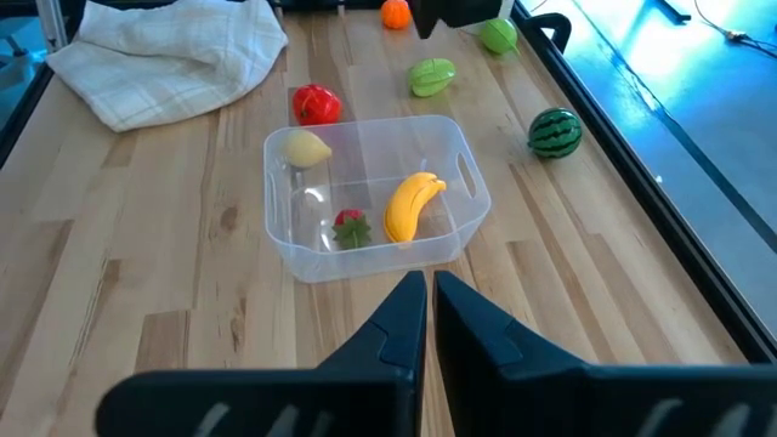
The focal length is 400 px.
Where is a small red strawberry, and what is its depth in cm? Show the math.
Location: (352, 228)
Edges: (333, 228), (370, 228)
Span in the image = 370 - 333 = 37 px
Real span ≈ 3.9 cm
Depth = focal length × real span / span in the image = 400 × 3.9 / 37 = 42.2 cm
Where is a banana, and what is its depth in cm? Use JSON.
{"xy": [421, 186], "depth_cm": 42.1}
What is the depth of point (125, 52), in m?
0.565
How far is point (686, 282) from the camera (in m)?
0.420
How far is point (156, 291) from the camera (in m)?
0.366
